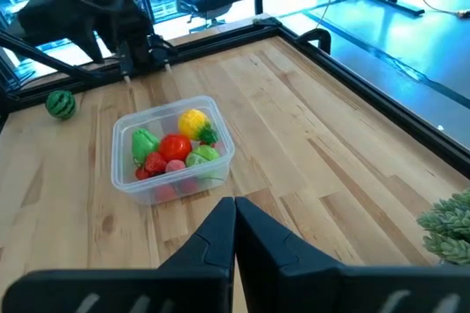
> Am I right that the green striped melon ball is wider than 100 mm?
Nope.
> how far away is the red tomato near (175, 147) from the camera in this shot
Measure in mm. No need to be exact.
431
> What's the actual width across the red tomato near (175, 147)? Measure in mm. No need to be exact.
50
